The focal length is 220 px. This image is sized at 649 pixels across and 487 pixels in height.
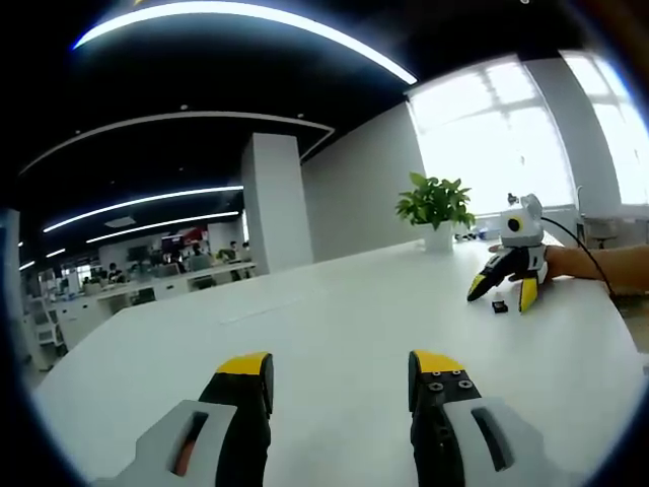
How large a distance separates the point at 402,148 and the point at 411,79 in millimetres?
896

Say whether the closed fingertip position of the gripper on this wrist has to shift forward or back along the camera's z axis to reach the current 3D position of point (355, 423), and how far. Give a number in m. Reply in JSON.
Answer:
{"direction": "back", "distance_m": 0.023}

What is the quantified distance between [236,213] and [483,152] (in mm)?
4910

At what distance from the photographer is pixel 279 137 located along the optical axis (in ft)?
9.340

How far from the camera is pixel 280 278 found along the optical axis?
2.433 feet

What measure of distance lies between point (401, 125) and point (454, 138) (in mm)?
715

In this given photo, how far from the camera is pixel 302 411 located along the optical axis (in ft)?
0.386

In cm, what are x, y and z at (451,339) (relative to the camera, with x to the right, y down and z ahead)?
(11.8, 8.4, 17.8)

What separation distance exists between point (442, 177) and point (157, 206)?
5.476m

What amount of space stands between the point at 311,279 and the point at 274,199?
242.6cm

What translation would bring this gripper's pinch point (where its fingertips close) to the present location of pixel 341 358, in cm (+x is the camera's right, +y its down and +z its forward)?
(1.0, 4.8, 6.2)

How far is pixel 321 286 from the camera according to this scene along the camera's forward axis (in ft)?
1.705

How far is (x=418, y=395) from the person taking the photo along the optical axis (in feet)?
0.232

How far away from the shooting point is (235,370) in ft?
0.267

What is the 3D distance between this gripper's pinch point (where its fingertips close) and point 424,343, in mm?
116

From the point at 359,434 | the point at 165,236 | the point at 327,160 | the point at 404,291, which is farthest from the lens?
the point at 165,236

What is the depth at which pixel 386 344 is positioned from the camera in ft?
0.655

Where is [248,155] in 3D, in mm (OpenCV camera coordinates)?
(-1243, -1462, 2761)

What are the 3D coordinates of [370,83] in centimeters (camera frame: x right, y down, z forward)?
(45.4, -206.7, 195.8)

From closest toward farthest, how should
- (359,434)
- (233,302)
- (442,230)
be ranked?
(359,434), (233,302), (442,230)

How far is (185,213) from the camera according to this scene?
412.9 centimetres

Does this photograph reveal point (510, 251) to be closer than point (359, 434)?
No

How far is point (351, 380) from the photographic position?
14.9cm

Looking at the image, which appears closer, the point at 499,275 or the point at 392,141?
the point at 499,275

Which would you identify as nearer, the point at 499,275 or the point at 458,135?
the point at 499,275

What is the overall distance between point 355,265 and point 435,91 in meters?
2.476

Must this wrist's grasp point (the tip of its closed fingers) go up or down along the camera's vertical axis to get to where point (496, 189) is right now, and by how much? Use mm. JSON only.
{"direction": "up", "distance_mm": 699}
